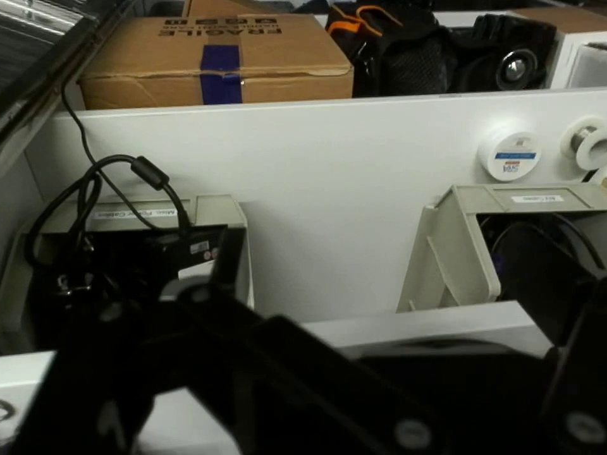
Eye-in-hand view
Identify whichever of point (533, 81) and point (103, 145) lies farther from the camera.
point (533, 81)
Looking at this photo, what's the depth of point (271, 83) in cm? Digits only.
57.9
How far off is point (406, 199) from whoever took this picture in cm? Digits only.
56.5
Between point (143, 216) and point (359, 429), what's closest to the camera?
point (359, 429)
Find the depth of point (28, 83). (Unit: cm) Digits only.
41.7
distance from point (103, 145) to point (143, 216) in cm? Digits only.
9.5
